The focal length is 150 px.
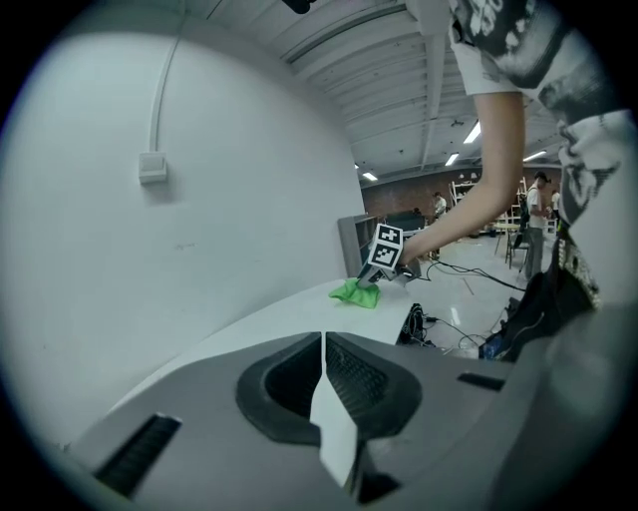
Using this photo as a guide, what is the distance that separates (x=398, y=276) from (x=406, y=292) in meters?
0.149

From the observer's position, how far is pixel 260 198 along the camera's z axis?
638 millimetres

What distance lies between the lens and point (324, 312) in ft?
1.554

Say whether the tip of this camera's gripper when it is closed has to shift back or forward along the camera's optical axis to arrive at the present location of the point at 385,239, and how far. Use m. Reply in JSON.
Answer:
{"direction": "forward", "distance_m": 0.215}

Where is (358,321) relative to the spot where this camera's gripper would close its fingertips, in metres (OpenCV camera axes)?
(0.099, 0.129, 0.282)

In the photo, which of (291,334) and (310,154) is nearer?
(291,334)

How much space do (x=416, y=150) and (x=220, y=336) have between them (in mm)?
5104

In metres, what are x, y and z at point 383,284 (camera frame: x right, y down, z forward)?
(0.250, 0.113, 0.563)

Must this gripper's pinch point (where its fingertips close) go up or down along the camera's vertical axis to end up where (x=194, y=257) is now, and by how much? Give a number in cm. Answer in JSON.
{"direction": "up", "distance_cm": 4.8}

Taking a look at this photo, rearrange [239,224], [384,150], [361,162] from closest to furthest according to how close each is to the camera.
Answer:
[239,224]
[384,150]
[361,162]

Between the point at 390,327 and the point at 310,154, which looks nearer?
the point at 390,327

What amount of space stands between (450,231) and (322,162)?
3.712 feet

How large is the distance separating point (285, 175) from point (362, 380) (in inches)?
35.65

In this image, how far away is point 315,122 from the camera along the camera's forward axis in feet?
3.495

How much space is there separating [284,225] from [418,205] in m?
5.605

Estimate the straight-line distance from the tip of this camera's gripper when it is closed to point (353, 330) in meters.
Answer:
0.299

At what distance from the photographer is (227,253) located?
51.2 centimetres

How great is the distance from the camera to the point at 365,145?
2.948m

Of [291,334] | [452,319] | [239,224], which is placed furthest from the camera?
[452,319]

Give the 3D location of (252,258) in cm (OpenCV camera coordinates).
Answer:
(-28.2, 1.1, 59.9)

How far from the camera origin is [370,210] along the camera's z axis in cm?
517.8

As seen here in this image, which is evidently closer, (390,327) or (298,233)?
(390,327)

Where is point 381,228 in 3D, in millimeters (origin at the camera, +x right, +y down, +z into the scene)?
(149, -69, 347)

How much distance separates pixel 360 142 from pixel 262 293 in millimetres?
3304

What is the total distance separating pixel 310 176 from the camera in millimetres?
961

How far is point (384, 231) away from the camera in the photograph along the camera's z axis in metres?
0.340

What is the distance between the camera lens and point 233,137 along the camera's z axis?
0.508 metres
